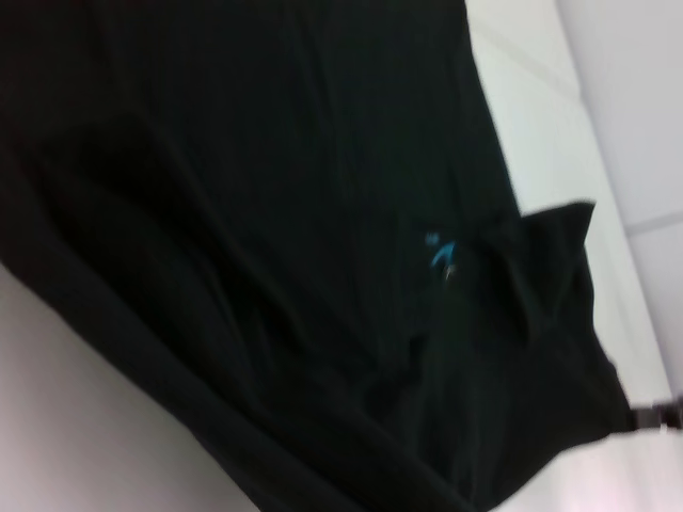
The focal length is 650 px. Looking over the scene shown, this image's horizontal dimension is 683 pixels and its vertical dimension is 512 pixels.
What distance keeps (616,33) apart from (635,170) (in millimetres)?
190

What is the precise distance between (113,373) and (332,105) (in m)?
0.220

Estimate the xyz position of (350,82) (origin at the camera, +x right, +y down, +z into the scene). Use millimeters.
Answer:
(10, -111, 407)

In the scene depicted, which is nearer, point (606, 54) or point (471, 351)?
point (471, 351)

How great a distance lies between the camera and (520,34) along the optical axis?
76.1 cm

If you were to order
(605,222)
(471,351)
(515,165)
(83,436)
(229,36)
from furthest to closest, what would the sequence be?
(605,222) > (515,165) > (471,351) > (229,36) > (83,436)

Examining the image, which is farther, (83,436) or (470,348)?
(470,348)

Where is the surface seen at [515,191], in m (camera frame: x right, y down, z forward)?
(0.165, -0.062, 0.592)

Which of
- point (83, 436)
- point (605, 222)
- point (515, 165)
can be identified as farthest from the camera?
point (605, 222)

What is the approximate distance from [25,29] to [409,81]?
0.952ft

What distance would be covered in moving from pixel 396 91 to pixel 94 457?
32.5 cm

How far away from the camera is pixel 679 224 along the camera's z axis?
856 millimetres

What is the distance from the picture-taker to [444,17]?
0.552 metres

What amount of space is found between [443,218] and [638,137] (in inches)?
22.35

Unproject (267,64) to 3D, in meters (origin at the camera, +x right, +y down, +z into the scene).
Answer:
(-0.035, -0.103, 0.341)

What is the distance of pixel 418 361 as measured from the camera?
362 millimetres

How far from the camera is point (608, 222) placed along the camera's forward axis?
0.847 m

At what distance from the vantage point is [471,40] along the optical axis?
2.029ft

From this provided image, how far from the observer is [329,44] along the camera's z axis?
0.399 m

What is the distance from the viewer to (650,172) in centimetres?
87.5

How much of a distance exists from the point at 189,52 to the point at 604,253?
0.627m

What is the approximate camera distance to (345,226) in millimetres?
346
